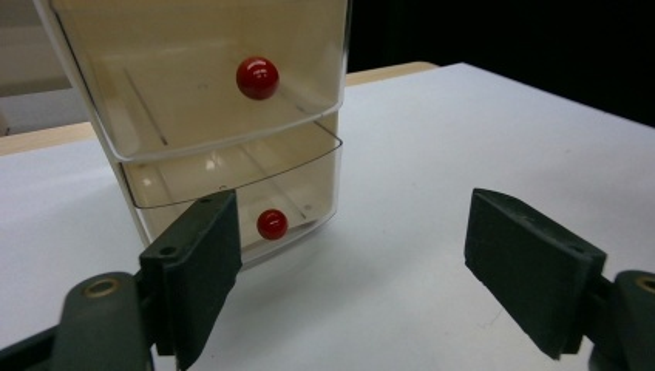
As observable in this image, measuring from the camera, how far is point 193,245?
0.070m

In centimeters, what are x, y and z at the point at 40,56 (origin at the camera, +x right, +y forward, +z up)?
(-104.9, 121.9, 47.4)

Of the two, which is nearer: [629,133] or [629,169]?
[629,169]

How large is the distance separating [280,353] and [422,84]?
474mm

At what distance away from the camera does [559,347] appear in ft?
0.231

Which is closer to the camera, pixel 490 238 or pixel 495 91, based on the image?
pixel 490 238

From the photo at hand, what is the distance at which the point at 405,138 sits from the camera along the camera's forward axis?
39.2 centimetres

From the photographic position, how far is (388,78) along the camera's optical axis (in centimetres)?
59.5

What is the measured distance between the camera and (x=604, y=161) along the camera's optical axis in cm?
36.6

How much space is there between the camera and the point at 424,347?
0.630 feet

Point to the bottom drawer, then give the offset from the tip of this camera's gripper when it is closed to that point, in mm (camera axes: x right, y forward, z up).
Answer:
(255, 175), offset (-72, 177, 16)

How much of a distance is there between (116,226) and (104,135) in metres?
0.153

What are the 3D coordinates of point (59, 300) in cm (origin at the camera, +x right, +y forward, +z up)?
(-16.5, 20.5, -7.1)

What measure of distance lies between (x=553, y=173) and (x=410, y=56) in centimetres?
106.2

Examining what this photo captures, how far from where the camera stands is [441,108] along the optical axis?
18.27 inches

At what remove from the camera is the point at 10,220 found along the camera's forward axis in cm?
25.7

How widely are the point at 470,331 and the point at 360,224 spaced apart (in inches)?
4.25

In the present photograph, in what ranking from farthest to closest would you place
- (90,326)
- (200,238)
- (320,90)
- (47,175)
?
(47,175), (320,90), (200,238), (90,326)
